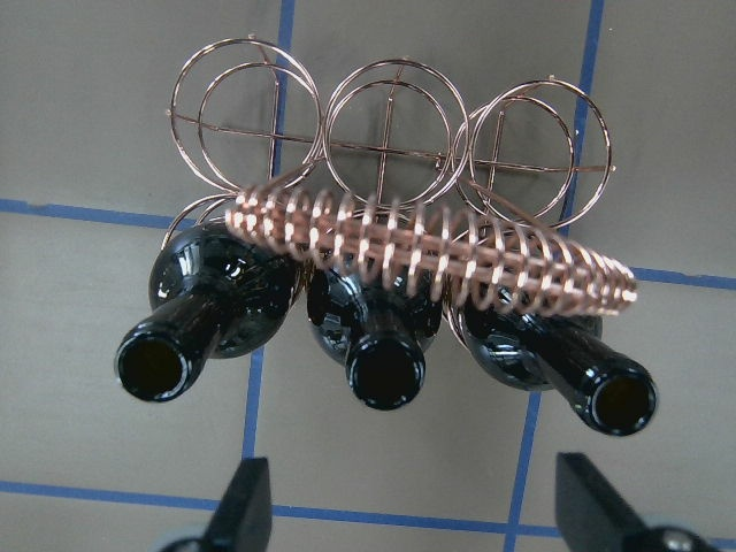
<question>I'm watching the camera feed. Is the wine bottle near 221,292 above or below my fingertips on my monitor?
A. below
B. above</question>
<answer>B</answer>
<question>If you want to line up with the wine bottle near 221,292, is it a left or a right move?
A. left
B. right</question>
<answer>A</answer>
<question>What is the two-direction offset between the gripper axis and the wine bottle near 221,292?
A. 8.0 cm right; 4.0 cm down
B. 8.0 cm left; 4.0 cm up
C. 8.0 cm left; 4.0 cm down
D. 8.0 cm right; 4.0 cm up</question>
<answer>B</answer>
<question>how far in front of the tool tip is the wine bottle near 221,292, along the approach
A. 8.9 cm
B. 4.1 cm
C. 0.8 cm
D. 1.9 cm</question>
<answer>A</answer>
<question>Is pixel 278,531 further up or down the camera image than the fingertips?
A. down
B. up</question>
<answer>A</answer>
